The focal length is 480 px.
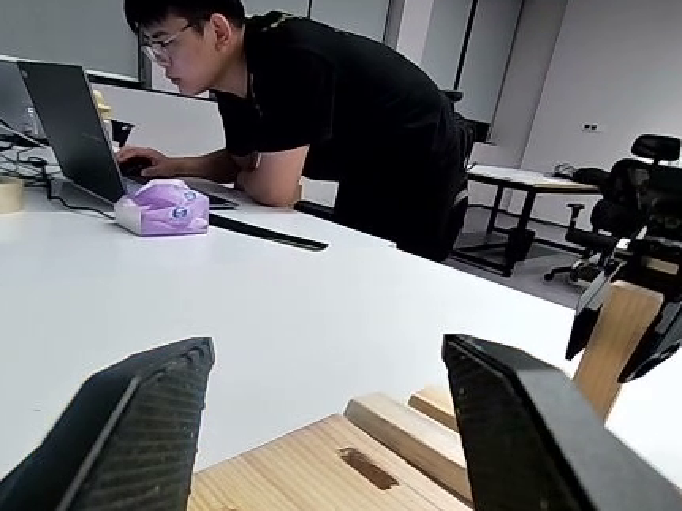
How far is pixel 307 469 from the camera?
0.830ft

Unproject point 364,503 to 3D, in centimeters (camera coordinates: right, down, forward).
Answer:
(1.3, 12.9, 23.6)

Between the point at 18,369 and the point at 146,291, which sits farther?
the point at 146,291

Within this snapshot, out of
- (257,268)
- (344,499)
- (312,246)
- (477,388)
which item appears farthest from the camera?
(312,246)

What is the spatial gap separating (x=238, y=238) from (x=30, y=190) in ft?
1.437

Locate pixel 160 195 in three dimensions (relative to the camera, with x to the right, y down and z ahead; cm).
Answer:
(-28.1, -9.2, 75.1)

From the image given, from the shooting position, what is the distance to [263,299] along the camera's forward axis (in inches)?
21.93

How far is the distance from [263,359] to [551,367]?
0.363 m

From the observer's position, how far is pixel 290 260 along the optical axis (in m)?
0.734

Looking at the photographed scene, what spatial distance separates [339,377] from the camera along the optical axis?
1.328 ft

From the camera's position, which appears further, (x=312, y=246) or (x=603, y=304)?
(x=312, y=246)

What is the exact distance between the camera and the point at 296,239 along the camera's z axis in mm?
852

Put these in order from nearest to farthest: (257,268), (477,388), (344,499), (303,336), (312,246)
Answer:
(477,388)
(344,499)
(303,336)
(257,268)
(312,246)

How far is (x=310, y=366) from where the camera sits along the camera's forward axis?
16.38 inches

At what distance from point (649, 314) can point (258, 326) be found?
1.084 feet

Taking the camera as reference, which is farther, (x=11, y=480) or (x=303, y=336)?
(x=303, y=336)

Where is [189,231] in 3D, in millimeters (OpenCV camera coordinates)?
(-248, -38, 782)

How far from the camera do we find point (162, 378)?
7.3 cm

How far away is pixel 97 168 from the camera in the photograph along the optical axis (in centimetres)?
90.2

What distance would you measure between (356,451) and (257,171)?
92.1 cm

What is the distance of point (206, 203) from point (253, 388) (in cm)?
50.4

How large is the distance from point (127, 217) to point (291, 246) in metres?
0.264

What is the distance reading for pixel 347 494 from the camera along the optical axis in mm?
240
